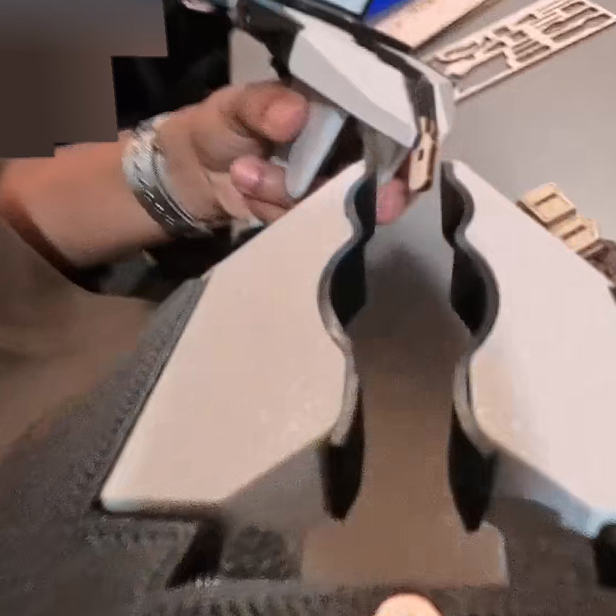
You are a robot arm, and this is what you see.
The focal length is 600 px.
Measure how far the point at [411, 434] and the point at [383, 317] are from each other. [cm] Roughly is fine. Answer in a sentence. The direct distance between the point at [411, 434] and the point at [383, 317] works out to 7 centimeters.
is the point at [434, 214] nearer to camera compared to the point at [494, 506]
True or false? False
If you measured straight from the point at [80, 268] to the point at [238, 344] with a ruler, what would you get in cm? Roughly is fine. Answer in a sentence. The distance of the point at [80, 268] from the point at [238, 344] is about 34 centimeters.
